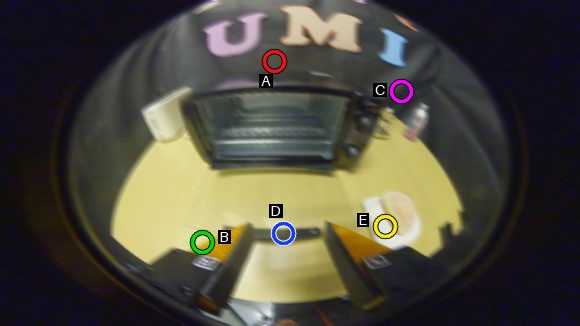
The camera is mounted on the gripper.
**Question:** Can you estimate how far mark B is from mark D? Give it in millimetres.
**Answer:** 156 mm

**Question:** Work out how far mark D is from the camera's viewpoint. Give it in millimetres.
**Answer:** 197 mm

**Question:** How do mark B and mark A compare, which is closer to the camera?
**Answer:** mark B

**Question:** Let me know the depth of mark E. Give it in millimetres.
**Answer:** 235 mm

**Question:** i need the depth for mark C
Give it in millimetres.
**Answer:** 557 mm

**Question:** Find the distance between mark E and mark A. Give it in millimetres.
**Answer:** 757 mm

